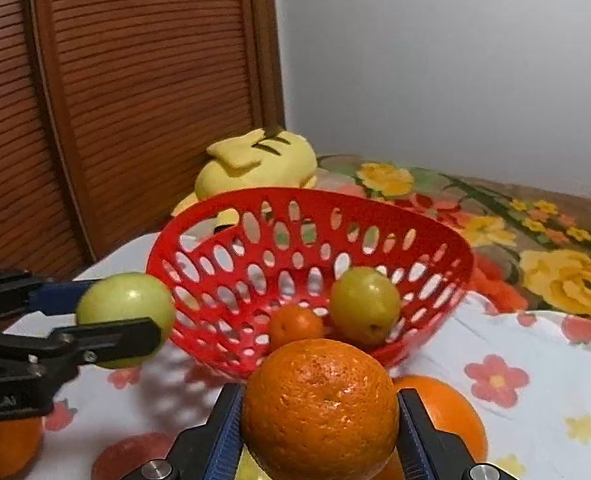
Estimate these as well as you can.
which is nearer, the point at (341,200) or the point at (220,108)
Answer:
the point at (341,200)
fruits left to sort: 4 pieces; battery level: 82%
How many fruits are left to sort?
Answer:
There are 4 pieces left to sort.
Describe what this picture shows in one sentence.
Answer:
A gripper holds an orange in front of a tilted red basket with fruit in it, while another gripper at the left holds a green fruit, with a yellow toy and floral cloth behind.
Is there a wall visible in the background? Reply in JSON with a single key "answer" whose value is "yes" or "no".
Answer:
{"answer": "yes"}
